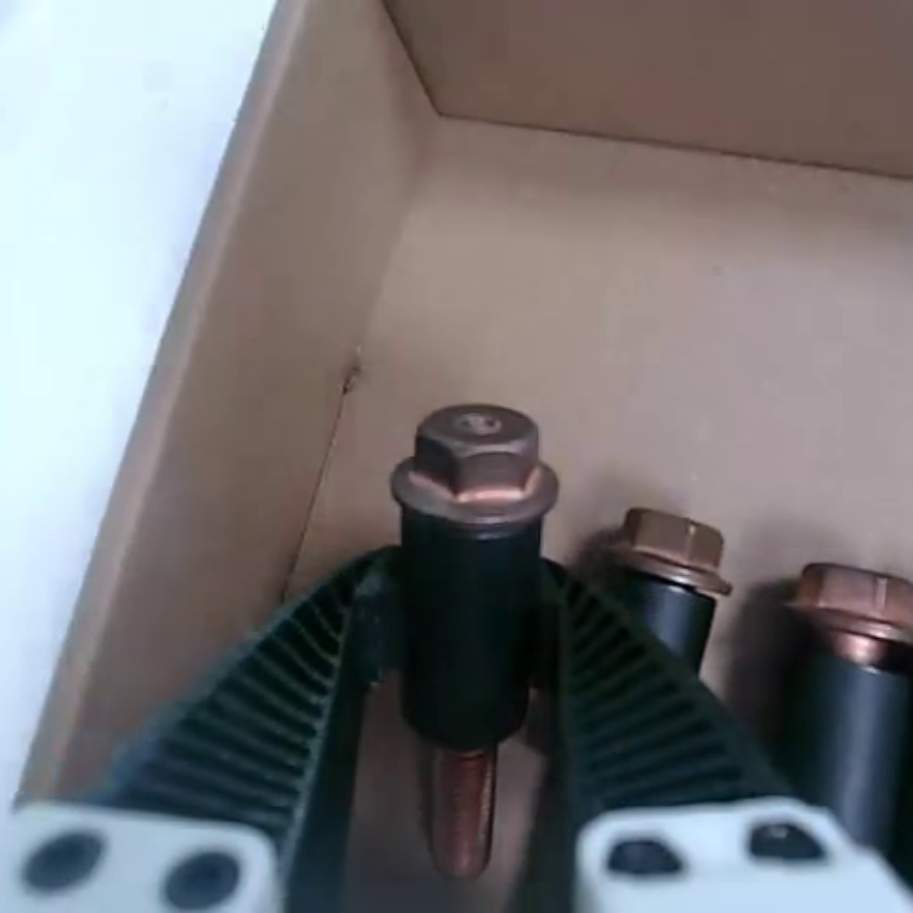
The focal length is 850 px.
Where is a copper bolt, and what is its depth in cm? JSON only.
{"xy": [463, 775], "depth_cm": 12.7}
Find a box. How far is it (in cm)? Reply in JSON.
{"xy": [796, 333], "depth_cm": 14.9}
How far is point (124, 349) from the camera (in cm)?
17.5
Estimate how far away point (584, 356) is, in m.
0.156
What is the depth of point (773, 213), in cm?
15.4
